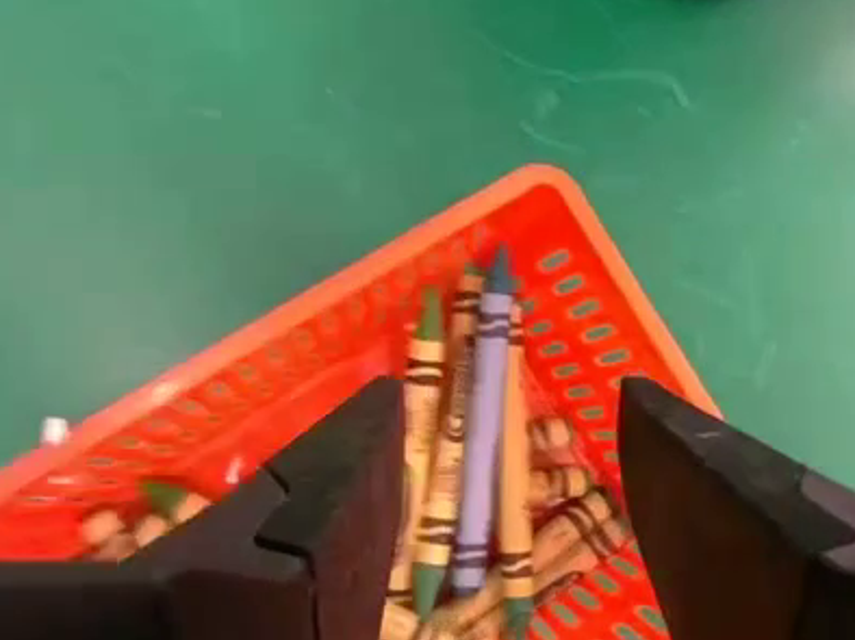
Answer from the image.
The teal crayon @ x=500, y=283, compared to the orange basket @ x=200, y=424, appears on the right side in the image.
the on-screen vertical direction for getting the teal crayon to the orange basket @ x=200, y=424 is down
